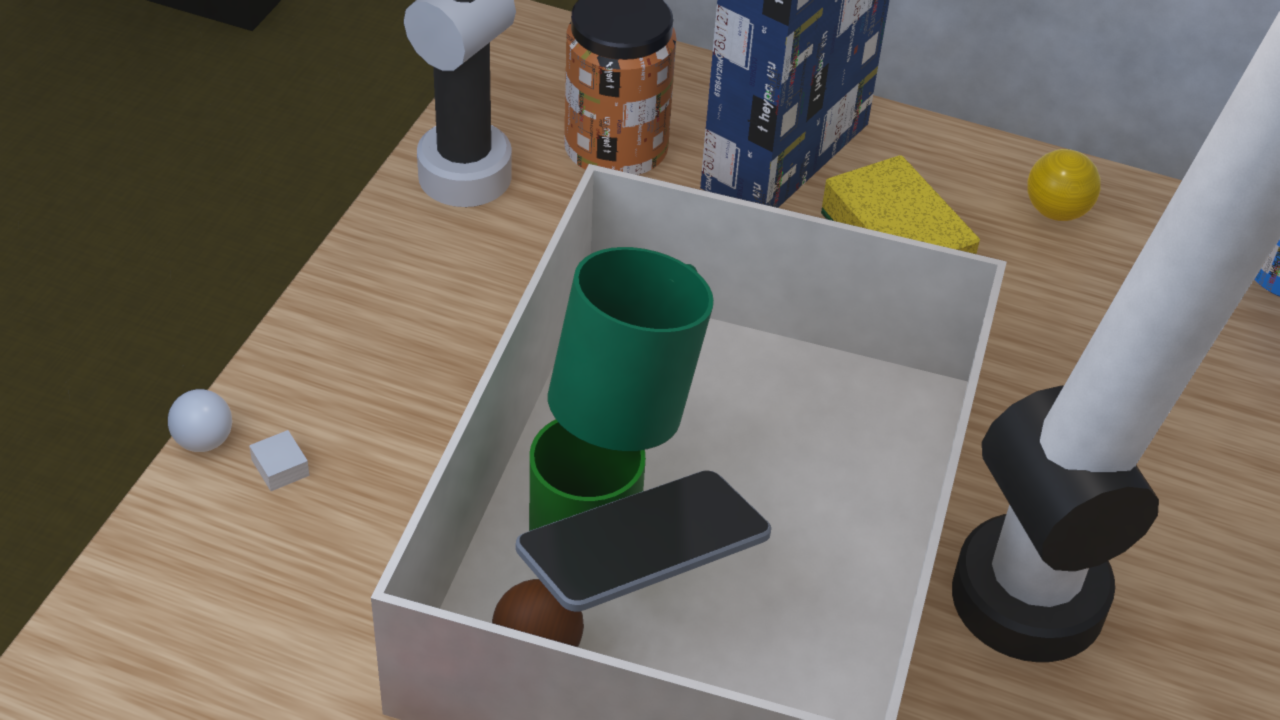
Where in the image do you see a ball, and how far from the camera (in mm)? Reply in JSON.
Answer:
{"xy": [1063, 185], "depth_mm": 1431}

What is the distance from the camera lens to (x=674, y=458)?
127.8 centimetres

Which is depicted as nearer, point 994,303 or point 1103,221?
point 994,303

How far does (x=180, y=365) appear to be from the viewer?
7.744 ft

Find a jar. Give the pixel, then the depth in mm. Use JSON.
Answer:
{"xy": [619, 83], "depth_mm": 1407}

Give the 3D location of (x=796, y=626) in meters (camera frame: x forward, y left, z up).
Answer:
(1.185, -0.101, -0.171)

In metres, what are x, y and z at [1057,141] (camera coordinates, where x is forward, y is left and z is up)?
(1.767, -0.400, 0.209)

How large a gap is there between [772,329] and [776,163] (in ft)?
0.463

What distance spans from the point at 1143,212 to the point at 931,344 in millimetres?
273

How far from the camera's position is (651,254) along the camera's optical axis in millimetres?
1171

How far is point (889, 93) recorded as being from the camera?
5.915 ft

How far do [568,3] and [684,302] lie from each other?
1845 millimetres

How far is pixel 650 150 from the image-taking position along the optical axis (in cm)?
146.7

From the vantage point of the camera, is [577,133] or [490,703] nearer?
[490,703]

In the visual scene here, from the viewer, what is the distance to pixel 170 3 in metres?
2.870

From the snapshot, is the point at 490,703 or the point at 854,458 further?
the point at 854,458

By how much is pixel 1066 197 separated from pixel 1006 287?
0.290 feet

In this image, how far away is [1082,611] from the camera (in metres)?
1.164

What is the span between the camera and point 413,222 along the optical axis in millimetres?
1436
